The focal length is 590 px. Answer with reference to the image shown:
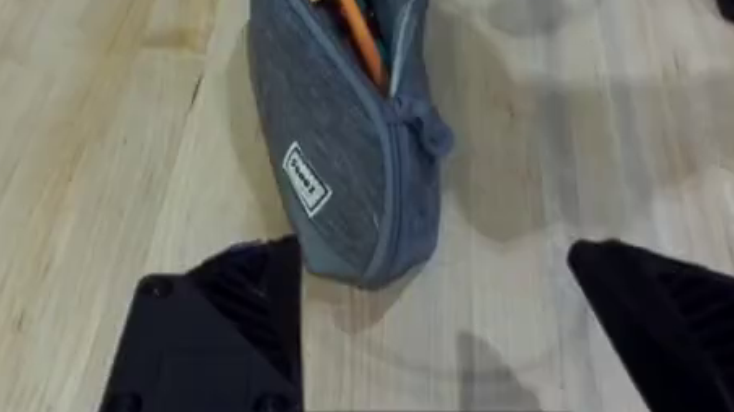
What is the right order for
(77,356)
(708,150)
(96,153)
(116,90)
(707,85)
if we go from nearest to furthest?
(77,356), (96,153), (116,90), (708,150), (707,85)

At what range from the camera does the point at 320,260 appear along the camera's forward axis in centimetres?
31.8

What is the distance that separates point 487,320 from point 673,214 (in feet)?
0.48

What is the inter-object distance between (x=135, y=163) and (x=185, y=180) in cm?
3.3

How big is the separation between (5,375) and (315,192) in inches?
7.08

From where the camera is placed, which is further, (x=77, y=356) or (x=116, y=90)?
(x=116, y=90)

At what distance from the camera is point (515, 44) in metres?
0.44

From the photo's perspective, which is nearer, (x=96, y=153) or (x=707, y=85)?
(x=96, y=153)

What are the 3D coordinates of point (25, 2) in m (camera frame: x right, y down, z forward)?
(-0.242, -0.145, 0.397)

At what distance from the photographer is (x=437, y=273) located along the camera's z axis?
342 mm

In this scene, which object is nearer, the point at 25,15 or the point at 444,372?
the point at 444,372

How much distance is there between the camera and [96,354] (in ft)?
0.95

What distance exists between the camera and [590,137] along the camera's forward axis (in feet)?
1.34

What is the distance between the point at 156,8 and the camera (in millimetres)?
412

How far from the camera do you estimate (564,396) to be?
1.043 ft

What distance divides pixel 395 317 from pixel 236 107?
0.553 ft

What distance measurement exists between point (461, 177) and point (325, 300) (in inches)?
4.74

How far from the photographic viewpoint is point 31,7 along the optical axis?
1.296ft

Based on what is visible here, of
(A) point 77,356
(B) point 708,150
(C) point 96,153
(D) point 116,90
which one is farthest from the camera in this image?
(B) point 708,150

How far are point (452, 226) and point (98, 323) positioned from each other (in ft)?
0.68

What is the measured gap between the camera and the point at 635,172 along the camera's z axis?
1.314 ft

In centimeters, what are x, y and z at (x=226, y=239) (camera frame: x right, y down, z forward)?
(-8.0, 1.9, 33.1)

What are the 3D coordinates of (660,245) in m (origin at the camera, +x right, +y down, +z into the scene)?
(0.174, 0.024, 0.375)
